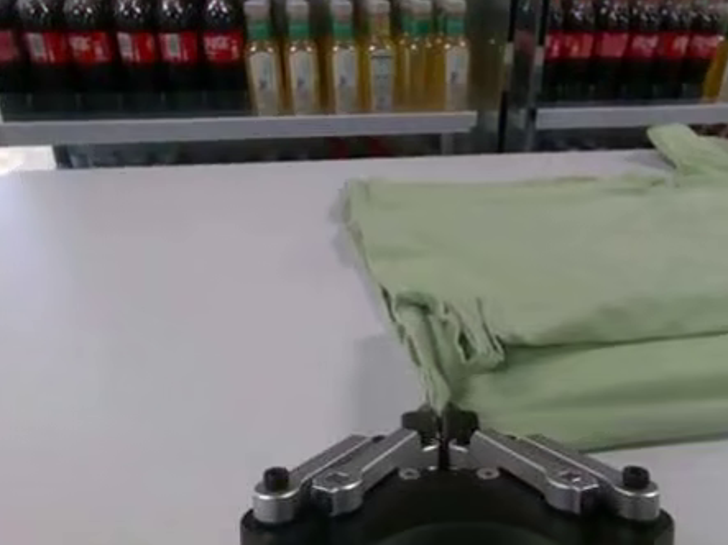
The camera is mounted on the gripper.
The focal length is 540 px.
**Camera distance of pixel <459, 27>?
[A] 102.4 centimetres
[B] 181.2 centimetres**
A

**Camera distance of pixel <142, 343>?
[A] 15.4 centimetres
[B] 30.0 centimetres**
B

**Camera distance of pixel <691, 347>?
[A] 28.2 centimetres
[B] 86.2 centimetres
[C] 49.3 centimetres
[D] 150.7 centimetres**
A

**Camera distance of pixel <69, 304>?
[A] 33.6 centimetres
[B] 291.9 centimetres
[C] 142.0 centimetres
[D] 69.0 centimetres**
A

**Camera distance of pixel <78, 204>?
[A] 28.0 centimetres
[B] 47.1 centimetres**
B

